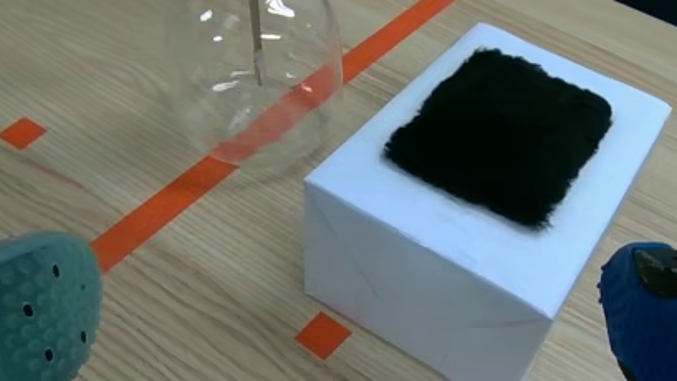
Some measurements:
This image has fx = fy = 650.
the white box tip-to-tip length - 16.5 cm
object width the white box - 11.0 cm
